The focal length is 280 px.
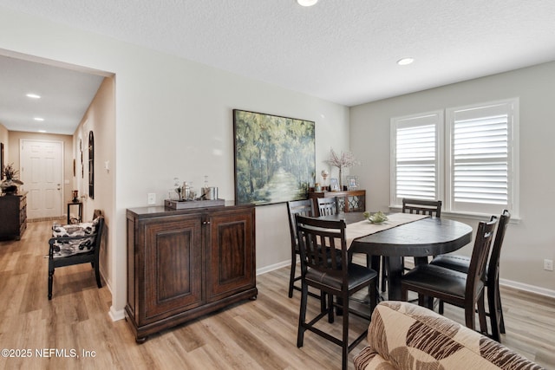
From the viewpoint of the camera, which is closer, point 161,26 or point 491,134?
point 161,26

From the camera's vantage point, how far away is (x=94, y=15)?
2.14 m

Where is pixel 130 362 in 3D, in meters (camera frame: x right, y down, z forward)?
(-1.02, 1.24, 1.97)

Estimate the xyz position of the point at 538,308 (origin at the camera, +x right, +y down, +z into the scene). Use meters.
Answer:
(2.56, 1.21, 2.78)

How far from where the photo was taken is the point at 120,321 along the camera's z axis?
8.20ft

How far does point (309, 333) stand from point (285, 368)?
0.47 meters

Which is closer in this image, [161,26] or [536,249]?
[161,26]

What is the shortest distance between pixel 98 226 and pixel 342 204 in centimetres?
318

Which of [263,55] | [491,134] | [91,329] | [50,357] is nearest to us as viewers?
[50,357]

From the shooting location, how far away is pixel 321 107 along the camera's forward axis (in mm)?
4504

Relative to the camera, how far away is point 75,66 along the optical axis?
2348mm

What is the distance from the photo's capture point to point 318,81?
3672mm

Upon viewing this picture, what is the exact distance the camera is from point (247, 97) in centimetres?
353

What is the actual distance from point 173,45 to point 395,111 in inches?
130

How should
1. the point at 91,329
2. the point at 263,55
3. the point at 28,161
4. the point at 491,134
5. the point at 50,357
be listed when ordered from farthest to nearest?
1. the point at 28,161
2. the point at 491,134
3. the point at 263,55
4. the point at 91,329
5. the point at 50,357

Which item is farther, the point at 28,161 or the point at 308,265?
the point at 28,161

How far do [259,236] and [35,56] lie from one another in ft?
9.12

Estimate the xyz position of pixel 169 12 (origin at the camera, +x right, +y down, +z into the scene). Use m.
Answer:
(-0.81, -1.30, 2.12)

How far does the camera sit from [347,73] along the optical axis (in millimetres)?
3387

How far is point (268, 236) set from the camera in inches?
150

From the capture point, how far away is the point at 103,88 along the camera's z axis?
3328mm

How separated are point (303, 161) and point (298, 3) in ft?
7.83

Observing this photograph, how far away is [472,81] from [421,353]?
3930 millimetres
